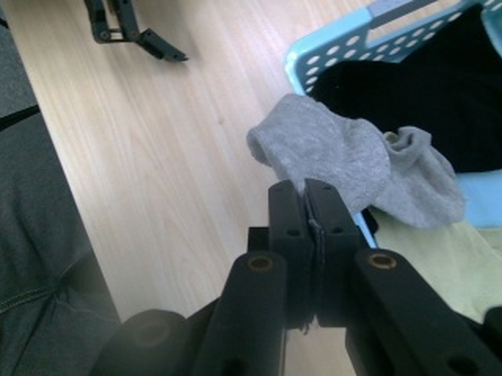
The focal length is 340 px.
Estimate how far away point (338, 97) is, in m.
0.266
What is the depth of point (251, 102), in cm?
30.3
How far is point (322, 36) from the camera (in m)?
0.219
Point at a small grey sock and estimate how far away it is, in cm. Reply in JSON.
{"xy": [421, 198], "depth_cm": 24.2}
